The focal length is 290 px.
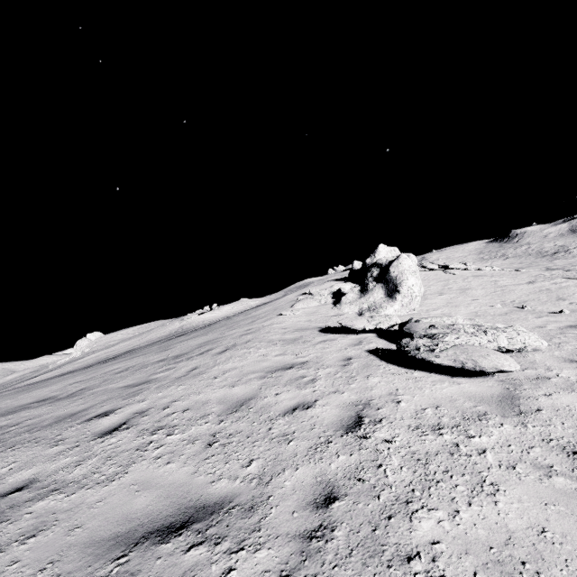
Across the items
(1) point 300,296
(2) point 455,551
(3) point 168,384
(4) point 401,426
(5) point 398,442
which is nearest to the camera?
(2) point 455,551

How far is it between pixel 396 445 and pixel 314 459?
3.13 feet

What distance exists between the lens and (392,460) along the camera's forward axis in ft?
10.1

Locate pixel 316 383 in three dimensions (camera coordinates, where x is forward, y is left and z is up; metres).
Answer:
(5.57, -0.55, -1.84)

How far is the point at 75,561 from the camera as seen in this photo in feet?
7.94

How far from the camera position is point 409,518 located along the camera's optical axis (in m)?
2.33

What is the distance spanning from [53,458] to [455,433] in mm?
5794

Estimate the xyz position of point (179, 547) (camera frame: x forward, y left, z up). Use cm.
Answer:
(239, 90, -214)

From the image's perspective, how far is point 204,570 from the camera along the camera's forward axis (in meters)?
2.14

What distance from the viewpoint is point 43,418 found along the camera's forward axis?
21.7 ft

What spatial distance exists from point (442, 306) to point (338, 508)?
476 inches

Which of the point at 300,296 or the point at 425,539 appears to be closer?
the point at 425,539

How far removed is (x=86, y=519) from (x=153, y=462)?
96 cm

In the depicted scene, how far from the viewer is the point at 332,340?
28.5 ft

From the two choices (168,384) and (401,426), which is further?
(168,384)

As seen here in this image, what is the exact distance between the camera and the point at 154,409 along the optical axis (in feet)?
18.1

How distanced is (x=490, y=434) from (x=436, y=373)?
1.98 meters

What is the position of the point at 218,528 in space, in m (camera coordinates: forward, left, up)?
(2.53, 0.61, -2.10)

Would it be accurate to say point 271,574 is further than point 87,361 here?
No

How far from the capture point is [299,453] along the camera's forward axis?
3459mm

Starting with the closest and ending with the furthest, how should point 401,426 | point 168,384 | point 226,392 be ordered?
point 401,426 → point 226,392 → point 168,384

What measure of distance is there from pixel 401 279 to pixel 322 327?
13.7 ft

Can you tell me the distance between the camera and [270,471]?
324cm
